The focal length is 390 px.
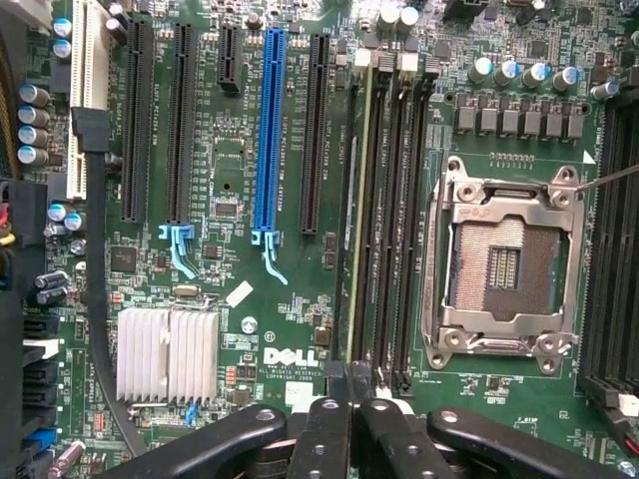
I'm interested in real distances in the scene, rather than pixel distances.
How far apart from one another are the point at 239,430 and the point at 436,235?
12.3cm

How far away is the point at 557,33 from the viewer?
18.7 centimetres

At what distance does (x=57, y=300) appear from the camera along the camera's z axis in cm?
18.4

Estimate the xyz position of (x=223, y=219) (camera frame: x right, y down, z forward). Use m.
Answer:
(-0.046, -0.012, 0.188)

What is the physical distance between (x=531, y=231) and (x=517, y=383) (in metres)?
0.077

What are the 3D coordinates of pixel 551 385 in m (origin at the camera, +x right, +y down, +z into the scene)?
(0.118, 0.072, 0.197)

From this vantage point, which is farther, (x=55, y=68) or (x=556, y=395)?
(x=556, y=395)

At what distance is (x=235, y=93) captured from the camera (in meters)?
0.185

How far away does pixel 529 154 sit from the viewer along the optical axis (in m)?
0.190

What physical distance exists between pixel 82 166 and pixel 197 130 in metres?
0.052

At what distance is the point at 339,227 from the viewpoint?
0.620 feet

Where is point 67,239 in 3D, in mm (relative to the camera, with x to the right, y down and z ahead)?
(-120, -3, 186)

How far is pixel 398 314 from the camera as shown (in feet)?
0.621

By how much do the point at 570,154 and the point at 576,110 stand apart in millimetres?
21

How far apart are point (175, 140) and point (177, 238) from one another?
0.045 meters

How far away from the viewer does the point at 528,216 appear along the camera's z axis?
0.186 m

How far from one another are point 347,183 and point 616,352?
6.20 inches

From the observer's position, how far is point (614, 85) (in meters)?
0.182

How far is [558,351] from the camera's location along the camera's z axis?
0.190 m
